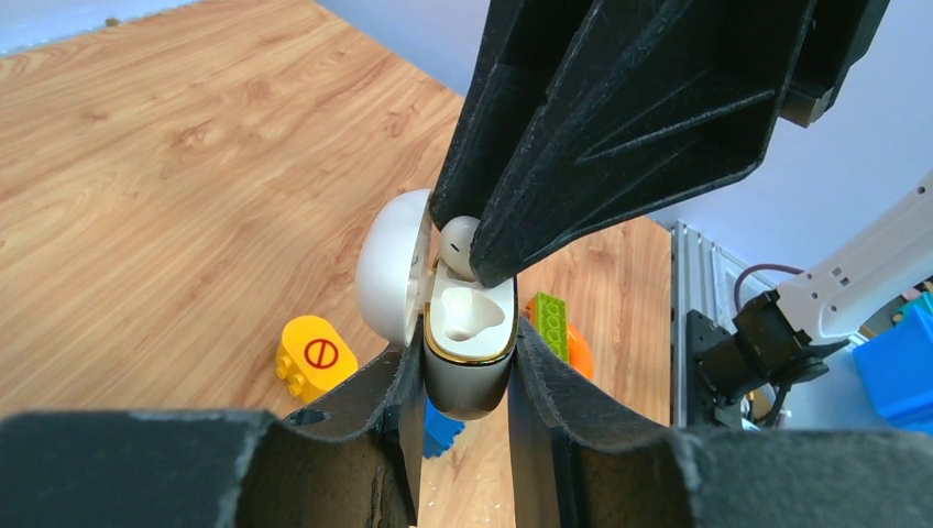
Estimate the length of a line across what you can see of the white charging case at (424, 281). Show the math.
Real span ≈ 5.0 cm
Edges: (374, 220), (507, 382)
Span in pixels = √((507 - 374)² + (382 - 220)²) = 210 px
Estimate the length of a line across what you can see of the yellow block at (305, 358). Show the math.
Real span ≈ 4.9 cm
Edges: (281, 377), (338, 335)
Span in pixels = √((338 - 281)² + (377 - 335)²) = 71 px
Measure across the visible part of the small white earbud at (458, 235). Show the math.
Real span ≈ 1.5 cm
Edges: (457, 272), (459, 216)
Span in pixels = √((459 - 457)² + (272 - 216)²) = 56 px
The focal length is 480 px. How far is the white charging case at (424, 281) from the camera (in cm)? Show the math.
Depth = focal length × real span / span in pixels = 480 × 5.0 / 210 = 11.4 cm
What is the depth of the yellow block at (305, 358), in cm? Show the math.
Depth = focal length × real span / span in pixels = 480 × 4.9 / 71 = 33.1 cm
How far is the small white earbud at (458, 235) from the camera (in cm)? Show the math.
Depth = focal length × real span / span in pixels = 480 × 1.5 / 56 = 12.9 cm
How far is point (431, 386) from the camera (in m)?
0.113
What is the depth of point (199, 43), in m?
0.528
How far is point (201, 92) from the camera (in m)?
0.485
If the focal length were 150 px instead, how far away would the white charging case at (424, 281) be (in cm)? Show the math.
Depth = focal length × real span / span in pixels = 150 × 5.0 / 210 = 3.6 cm
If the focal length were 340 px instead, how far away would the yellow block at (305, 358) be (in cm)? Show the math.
Depth = focal length × real span / span in pixels = 340 × 4.9 / 71 = 23.5 cm
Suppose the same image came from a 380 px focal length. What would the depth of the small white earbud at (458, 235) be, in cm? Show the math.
Depth = focal length × real span / span in pixels = 380 × 1.5 / 56 = 10.2 cm
